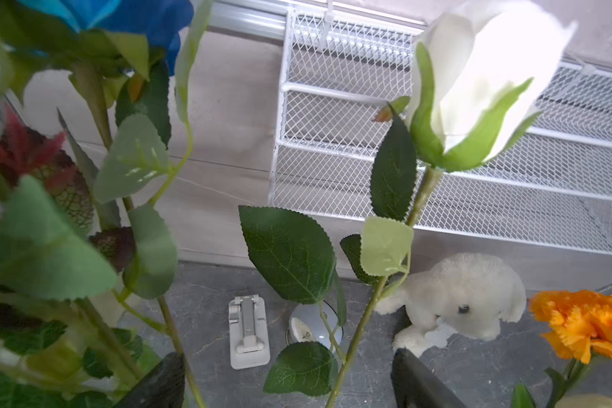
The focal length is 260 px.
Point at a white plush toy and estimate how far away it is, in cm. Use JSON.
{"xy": [470, 293], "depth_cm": 34.9}
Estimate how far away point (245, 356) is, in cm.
42.6
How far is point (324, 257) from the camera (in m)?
0.14
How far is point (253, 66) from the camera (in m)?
0.28
